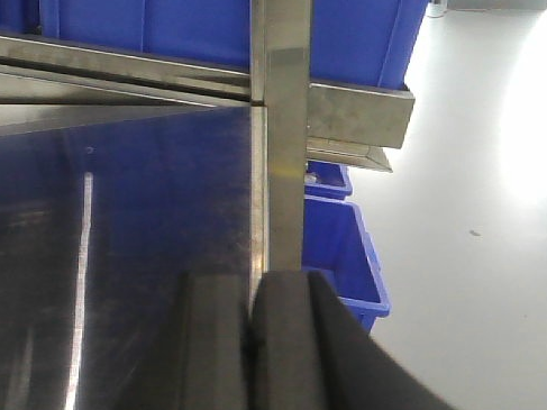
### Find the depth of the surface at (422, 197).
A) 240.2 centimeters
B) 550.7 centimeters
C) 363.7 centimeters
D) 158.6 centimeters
A) 240.2 centimeters

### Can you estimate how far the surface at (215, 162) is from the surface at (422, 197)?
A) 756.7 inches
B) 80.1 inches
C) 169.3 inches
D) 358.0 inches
B) 80.1 inches

